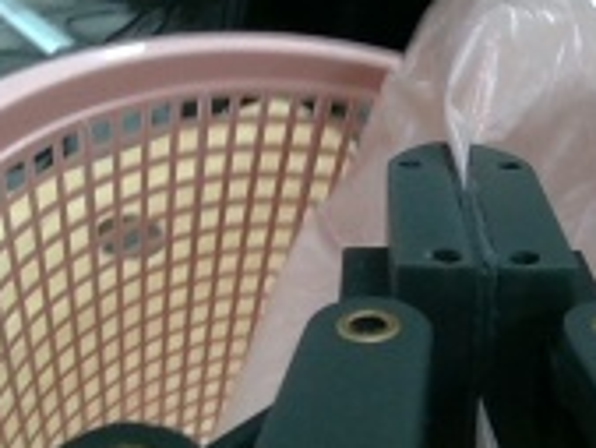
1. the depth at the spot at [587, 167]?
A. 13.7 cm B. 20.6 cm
A. 13.7 cm
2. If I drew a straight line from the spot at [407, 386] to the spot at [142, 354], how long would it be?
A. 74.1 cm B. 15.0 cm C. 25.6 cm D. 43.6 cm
C. 25.6 cm
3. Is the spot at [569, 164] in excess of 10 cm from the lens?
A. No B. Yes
B. Yes
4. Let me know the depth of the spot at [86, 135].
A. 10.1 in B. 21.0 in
A. 10.1 in
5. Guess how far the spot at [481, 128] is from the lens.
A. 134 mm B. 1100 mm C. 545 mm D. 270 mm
A. 134 mm
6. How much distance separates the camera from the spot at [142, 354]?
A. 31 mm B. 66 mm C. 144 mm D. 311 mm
D. 311 mm
